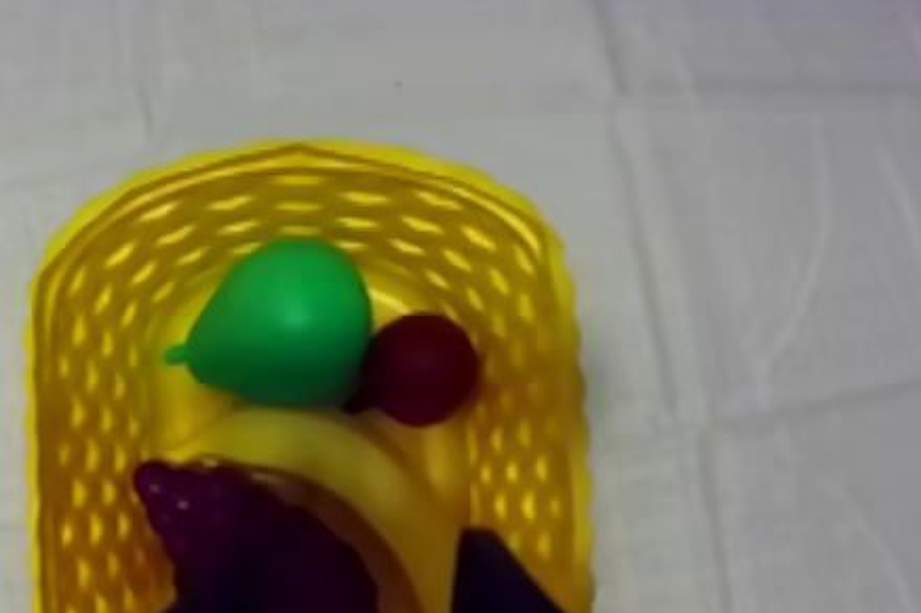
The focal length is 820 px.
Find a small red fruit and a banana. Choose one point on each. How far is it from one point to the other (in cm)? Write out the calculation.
Small red fruit: pixel (420, 369), depth ≈ 31.7 cm
Banana: pixel (378, 485), depth ≈ 31.5 cm
Offset across the image ≈ 4.8 cm
Depth offset = 31.7 - 31.5 = 0.2 cm
Distance = √(offset across the image² + depth offset²) = √(4.8² + 0.2²) = 4.8 cm
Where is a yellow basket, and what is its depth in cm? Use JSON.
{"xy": [83, 359], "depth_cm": 27.8}
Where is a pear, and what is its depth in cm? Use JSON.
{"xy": [281, 317], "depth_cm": 30.0}
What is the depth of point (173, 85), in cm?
37.1
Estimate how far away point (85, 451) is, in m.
0.279
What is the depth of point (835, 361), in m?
0.372
